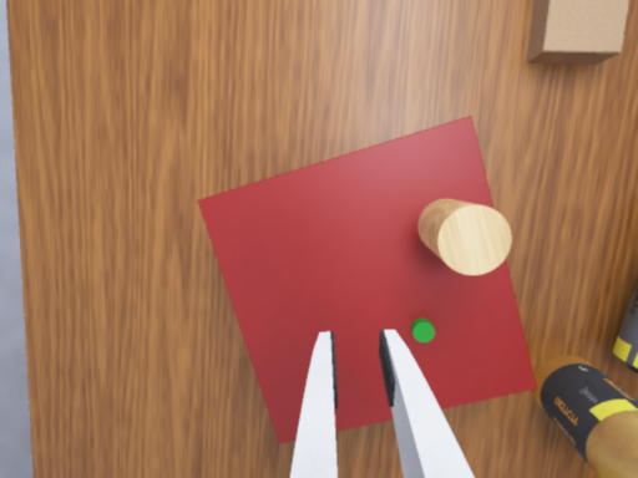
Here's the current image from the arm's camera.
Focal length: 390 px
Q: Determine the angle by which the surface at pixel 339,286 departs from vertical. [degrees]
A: 90
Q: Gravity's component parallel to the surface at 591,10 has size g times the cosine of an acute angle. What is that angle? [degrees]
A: 90
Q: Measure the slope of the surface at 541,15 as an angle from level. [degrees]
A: 90
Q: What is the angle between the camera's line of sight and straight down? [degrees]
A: 10
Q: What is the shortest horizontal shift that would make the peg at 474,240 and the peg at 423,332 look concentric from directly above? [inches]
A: 3
